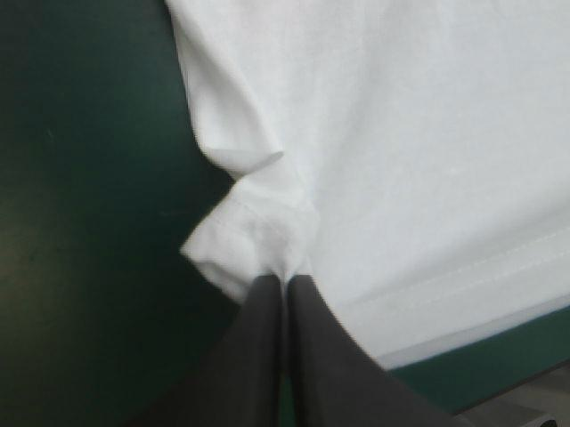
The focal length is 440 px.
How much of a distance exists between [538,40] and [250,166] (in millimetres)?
140

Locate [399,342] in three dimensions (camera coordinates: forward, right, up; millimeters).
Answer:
(198, 53, -68)

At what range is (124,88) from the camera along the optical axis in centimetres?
16.4

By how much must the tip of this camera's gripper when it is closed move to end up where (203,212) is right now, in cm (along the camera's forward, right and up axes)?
(5.3, -3.2, 2.3)

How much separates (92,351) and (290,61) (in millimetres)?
133

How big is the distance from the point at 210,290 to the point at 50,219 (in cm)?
6.5

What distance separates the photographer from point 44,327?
0.543ft

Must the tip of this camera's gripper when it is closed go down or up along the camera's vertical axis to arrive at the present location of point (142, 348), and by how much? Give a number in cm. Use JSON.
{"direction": "down", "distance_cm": 3.0}

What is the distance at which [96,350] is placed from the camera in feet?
0.558

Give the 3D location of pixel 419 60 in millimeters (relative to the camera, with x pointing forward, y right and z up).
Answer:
(179, 56, 53)

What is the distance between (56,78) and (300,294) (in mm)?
121

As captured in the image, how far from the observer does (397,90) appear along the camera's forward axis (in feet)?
0.586

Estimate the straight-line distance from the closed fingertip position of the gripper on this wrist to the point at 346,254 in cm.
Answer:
6.5

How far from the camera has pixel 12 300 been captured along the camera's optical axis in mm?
162

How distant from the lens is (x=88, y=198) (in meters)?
0.163

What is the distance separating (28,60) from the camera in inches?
6.20

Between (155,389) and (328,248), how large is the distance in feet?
0.290

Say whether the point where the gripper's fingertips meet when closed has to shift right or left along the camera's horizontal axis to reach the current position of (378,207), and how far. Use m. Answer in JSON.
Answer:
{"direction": "right", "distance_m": 0.039}

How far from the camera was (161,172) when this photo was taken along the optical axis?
0.551 feet

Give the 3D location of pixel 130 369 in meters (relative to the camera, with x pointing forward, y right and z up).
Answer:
(0.173, -0.059, -0.070)

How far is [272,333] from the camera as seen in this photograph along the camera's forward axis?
8.9 cm
